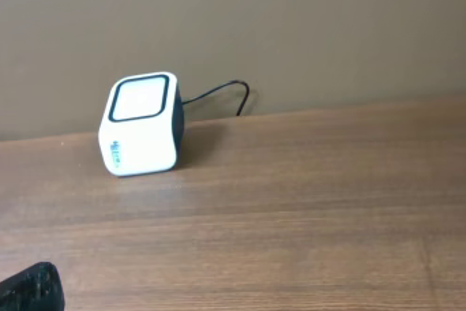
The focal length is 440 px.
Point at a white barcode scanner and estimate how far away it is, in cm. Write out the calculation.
Location: (145, 122)
Opposite edges: (100, 129), (183, 118)
Size in the image = √((183 − 100)² + (129 − 118)²) = 84 px
Physical size ≈ 9.8 cm
Distance = focal length × physical size ÷ size in the image = 440 × 9.8 ÷ 84 = 51.3 cm
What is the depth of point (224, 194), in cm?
46.9
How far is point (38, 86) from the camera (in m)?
0.674
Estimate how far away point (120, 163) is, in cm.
52.5
